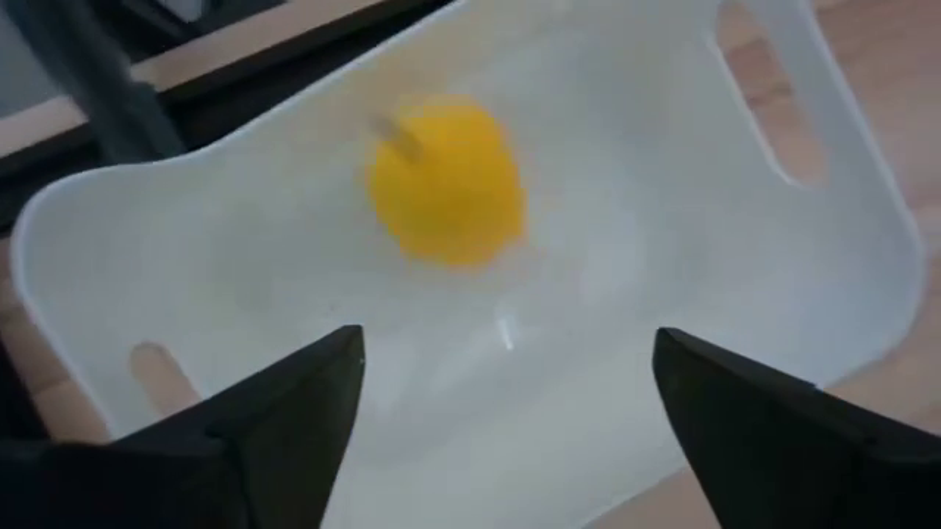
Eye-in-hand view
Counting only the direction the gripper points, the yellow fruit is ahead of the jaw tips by 94 millimetres.
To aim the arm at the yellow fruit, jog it 21 millimetres left and 20 millimetres up.
